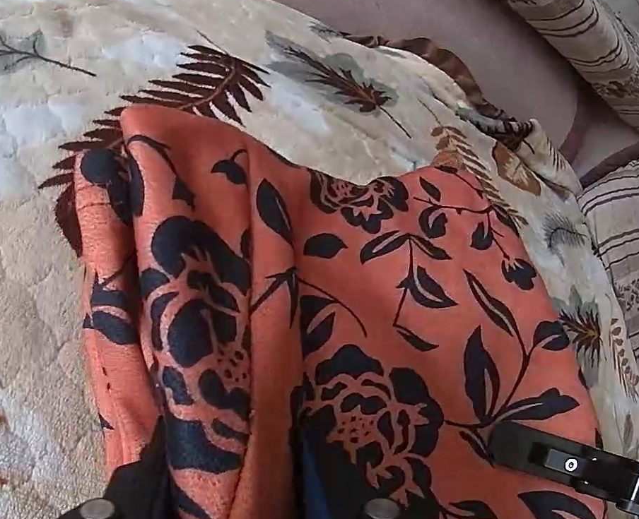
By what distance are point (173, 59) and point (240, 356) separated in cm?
22.9

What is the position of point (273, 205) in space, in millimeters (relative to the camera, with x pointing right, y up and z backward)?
(-15, 18, -142)

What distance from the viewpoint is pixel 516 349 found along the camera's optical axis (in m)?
0.188

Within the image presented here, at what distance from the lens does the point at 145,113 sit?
0.132 meters

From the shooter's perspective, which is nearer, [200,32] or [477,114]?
[200,32]

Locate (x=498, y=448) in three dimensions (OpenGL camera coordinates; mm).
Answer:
(77, -74, -157)

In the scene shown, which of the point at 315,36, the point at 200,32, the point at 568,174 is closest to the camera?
the point at 200,32

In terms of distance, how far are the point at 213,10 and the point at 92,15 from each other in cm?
13.1

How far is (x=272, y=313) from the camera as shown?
119mm

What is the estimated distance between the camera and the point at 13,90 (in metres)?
0.167

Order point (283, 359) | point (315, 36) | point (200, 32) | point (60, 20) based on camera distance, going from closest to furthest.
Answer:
point (283, 359), point (60, 20), point (200, 32), point (315, 36)

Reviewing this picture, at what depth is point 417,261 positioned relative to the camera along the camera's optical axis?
190mm

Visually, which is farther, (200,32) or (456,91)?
(456,91)

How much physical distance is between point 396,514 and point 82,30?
0.972 ft

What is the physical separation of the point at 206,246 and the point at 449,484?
0.117m

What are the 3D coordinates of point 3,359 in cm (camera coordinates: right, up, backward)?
(-9.9, -3.0, -10.8)

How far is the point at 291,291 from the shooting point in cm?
12.9

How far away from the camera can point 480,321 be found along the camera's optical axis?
0.187m

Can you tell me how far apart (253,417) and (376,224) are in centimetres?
11.8

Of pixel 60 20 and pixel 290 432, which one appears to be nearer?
pixel 290 432

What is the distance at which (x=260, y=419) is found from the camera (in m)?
0.097

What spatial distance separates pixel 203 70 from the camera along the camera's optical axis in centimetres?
26.4
